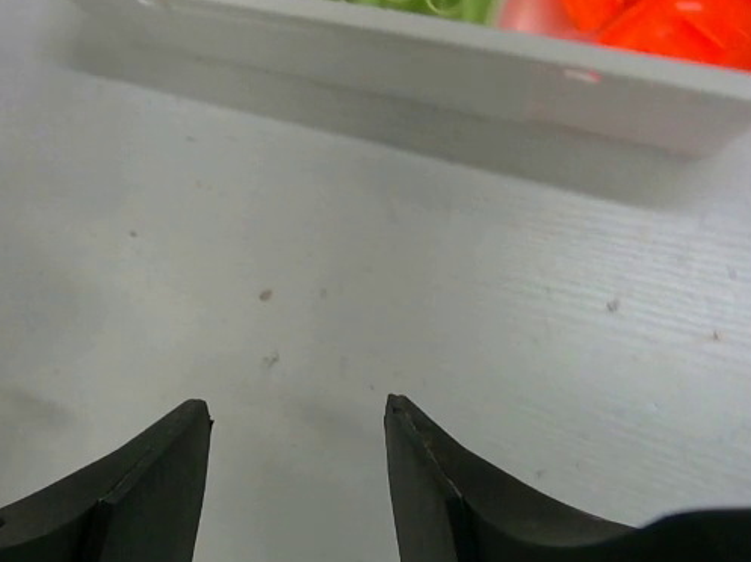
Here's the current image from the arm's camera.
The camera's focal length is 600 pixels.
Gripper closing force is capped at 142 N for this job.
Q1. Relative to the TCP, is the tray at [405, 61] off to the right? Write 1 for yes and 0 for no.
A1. 1

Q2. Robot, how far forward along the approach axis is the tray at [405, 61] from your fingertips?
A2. approx. 10.8 cm

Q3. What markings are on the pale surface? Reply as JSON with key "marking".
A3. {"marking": "small scattered dark specks"}

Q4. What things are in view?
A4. A white tray holding green and orange-red items, a pale speckled surface, and two black gripper fingers.

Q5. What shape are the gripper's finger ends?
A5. Tapered to a narrow tip

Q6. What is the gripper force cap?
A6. 142 N

